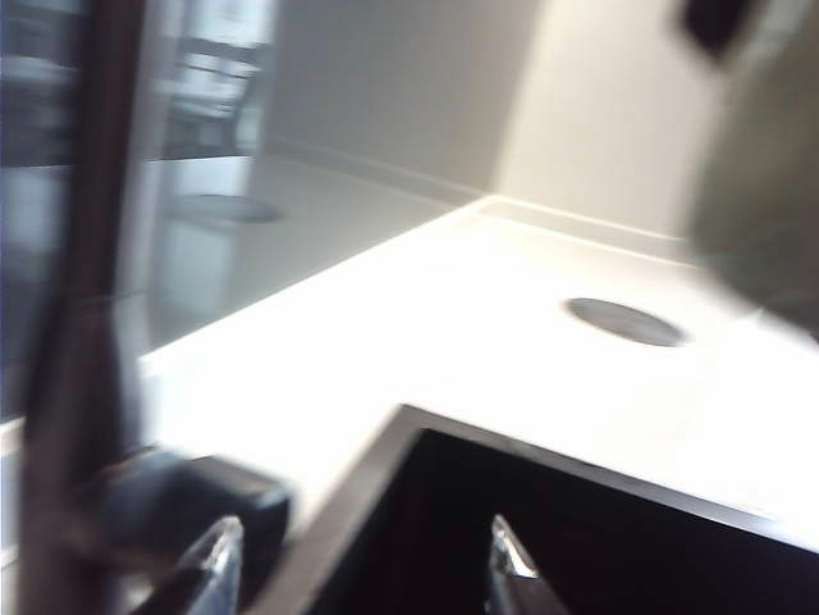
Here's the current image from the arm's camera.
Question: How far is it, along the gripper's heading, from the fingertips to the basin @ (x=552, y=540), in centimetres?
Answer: 21.2 cm.

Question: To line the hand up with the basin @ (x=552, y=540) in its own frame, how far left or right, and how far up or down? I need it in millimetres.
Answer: 98 mm to the right, then 256 mm down.

